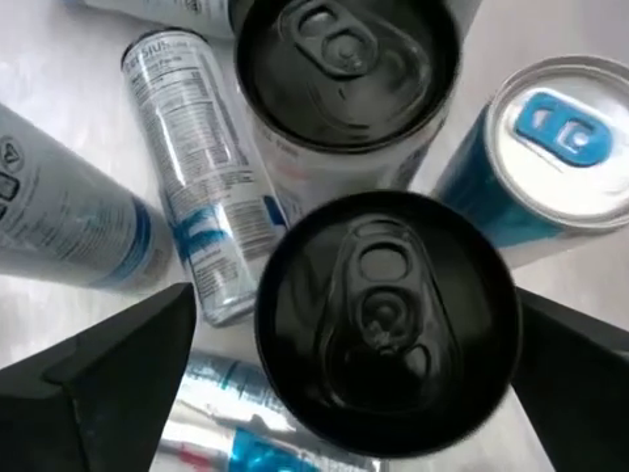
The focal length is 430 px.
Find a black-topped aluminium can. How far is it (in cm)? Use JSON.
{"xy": [349, 60], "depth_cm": 10.3}
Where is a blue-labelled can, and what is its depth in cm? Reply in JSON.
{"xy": [570, 159], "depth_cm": 11.4}
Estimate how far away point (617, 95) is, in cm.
11.9
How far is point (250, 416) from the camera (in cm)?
18.5
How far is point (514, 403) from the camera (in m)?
0.22
